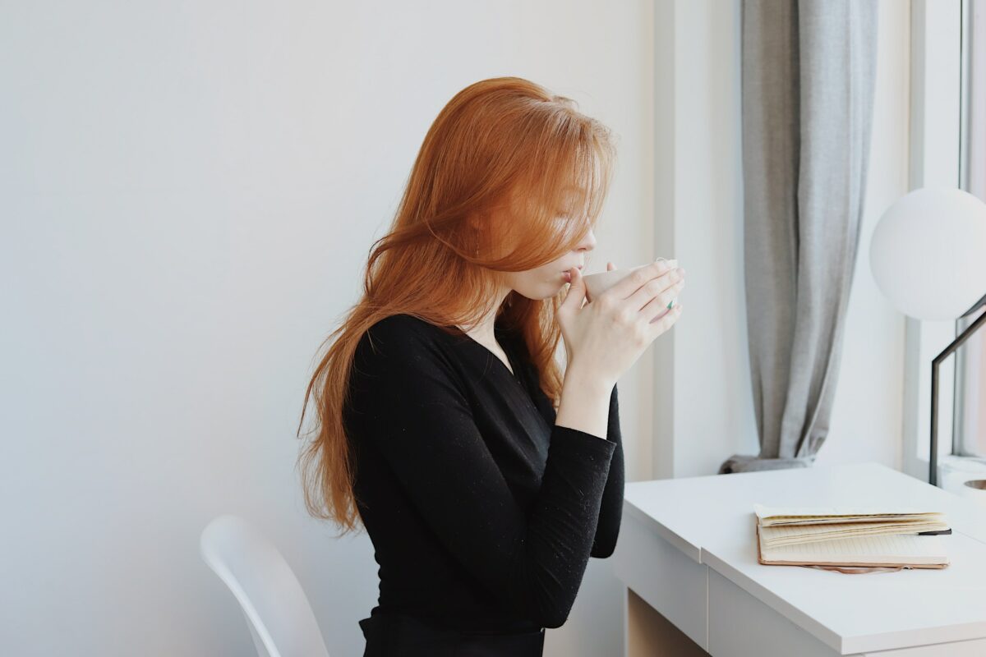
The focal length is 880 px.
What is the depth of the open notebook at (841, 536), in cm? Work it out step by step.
Endpoints: (756, 530), (950, 534)
Real size ≈ 25.3 cm
Apparent size = √((950 − 756)² + (534 − 530)²) = 194 px
Depth = focal length × real size / apparent size = 880 × 25.3 / 194 = 114.8 cm
